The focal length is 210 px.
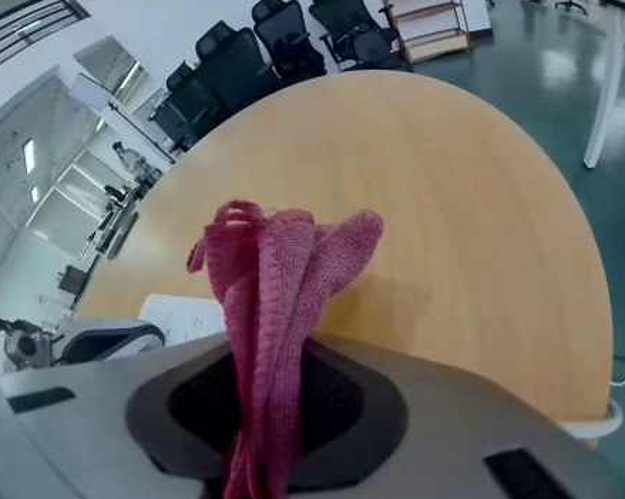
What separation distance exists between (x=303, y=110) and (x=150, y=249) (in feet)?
1.287

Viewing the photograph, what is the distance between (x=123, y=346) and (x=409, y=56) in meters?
2.767

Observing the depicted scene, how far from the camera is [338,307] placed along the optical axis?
0.141 metres

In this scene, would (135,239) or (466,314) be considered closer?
(466,314)

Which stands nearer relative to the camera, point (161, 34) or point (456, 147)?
point (456, 147)

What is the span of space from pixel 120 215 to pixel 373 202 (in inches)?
114.63

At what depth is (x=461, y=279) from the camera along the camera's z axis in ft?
0.379

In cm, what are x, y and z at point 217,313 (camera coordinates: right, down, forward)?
(-8.1, 5.8, 17.4)

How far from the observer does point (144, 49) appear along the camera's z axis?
5.264 feet

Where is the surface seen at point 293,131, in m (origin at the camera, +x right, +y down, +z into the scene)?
(-0.025, -0.184, 0.306)

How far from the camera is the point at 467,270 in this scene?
4.56 inches

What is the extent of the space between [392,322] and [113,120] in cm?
286.5

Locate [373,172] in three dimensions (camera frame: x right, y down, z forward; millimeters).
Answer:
(57, -68, 186)

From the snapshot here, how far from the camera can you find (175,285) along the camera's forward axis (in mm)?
232

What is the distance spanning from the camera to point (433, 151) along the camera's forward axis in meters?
0.166

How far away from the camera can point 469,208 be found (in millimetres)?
131

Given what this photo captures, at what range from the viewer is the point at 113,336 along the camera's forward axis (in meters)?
0.142

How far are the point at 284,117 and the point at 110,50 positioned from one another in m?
4.563

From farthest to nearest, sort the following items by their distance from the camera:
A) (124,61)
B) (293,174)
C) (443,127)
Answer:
(124,61), (293,174), (443,127)

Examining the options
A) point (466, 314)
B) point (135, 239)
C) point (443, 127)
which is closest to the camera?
point (466, 314)

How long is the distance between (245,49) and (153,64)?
7.315ft

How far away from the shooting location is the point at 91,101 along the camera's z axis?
3.634ft

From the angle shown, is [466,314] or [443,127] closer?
[466,314]
